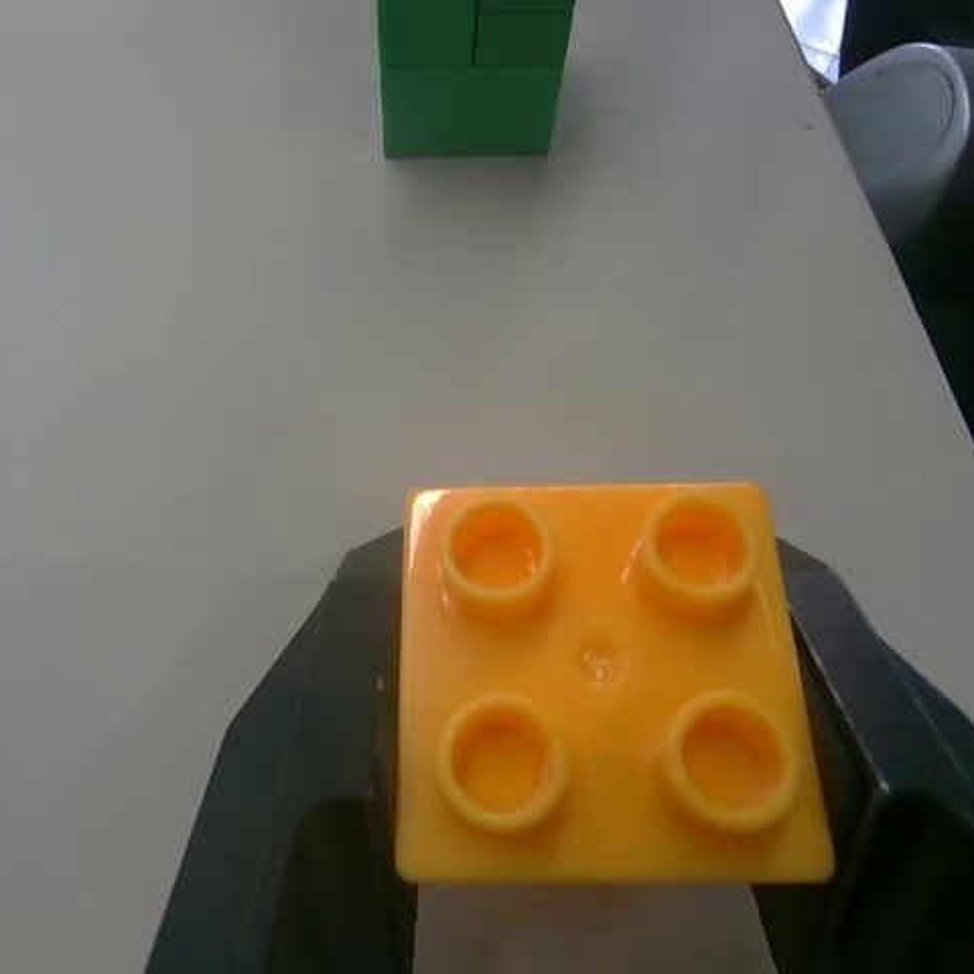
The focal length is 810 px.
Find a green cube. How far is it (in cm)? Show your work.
Pixel: (437, 110)
Edge pixels: (384, 112), (554, 112)
Size in the image = 554 − 384 = 170 px
Real size ≈ 3.1 cm
Distance = focal length × real size / size in the image = 810 × 3.1 / 170 = 14.8 cm
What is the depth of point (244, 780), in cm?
6.2
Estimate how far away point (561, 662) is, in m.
0.068
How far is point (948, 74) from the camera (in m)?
0.308
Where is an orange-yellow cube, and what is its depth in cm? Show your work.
Pixel: (603, 725)
Edge pixels: (400, 683), (800, 683)
Size in the image = 800 − 400 = 400 px
Real size ≈ 3.4 cm
Distance = focal length × real size / size in the image = 810 × 3.4 / 400 = 6.9 cm
